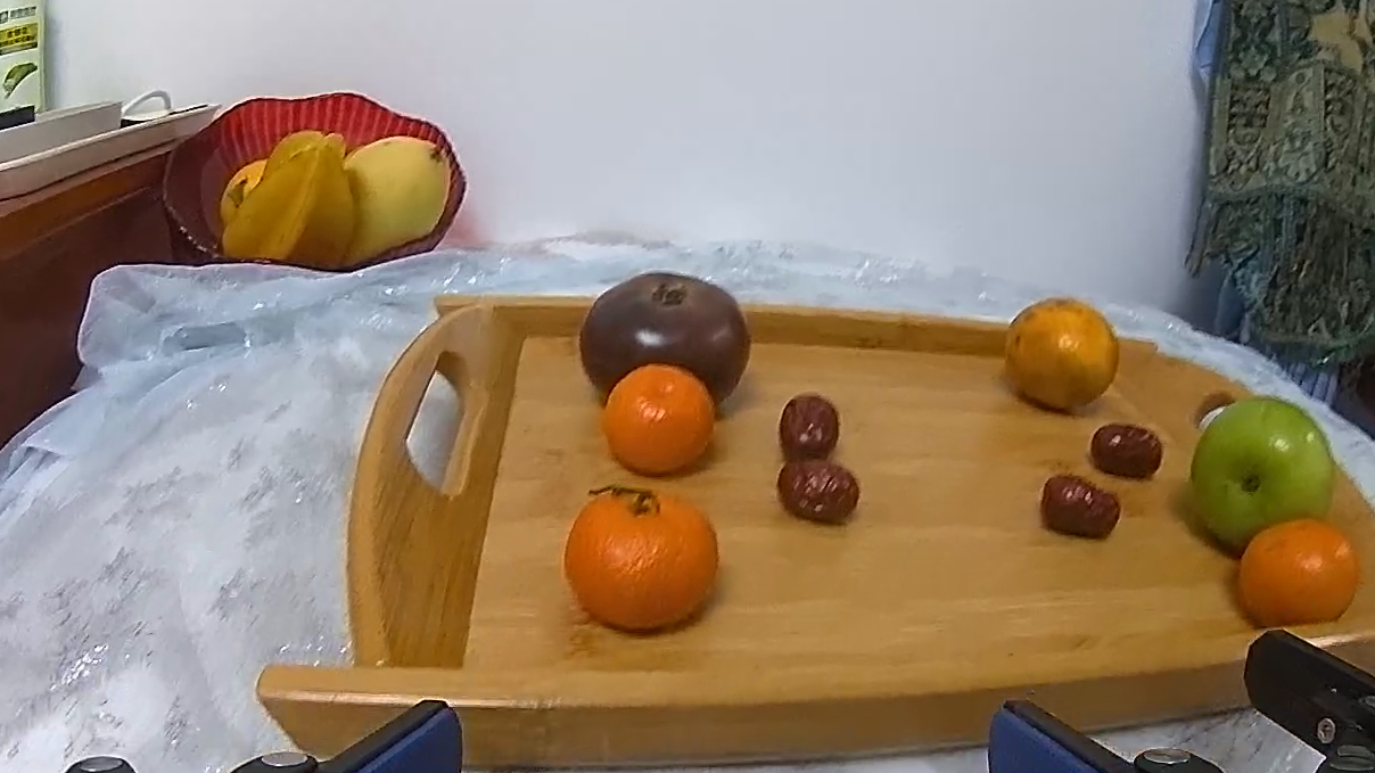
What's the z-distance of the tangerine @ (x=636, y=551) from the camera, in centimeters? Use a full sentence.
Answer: Relative to the camera, the tangerine @ (x=636, y=551) sits at a depth of 20.7 cm.
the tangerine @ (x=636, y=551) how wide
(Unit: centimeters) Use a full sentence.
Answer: The tangerine @ (x=636, y=551) has a width of 3.9 cm.
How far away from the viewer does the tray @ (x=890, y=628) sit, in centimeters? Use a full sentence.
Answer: The distance between the lens and the tray @ (x=890, y=628) is 22.9 cm.
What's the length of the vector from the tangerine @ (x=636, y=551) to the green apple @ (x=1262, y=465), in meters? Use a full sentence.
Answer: The straight-line distance between the tangerine @ (x=636, y=551) and the green apple @ (x=1262, y=465) is 0.214 m.
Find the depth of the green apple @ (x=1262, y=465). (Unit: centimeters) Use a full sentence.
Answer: In camera coordinates, the green apple @ (x=1262, y=465) has a depth of 25.3 cm.
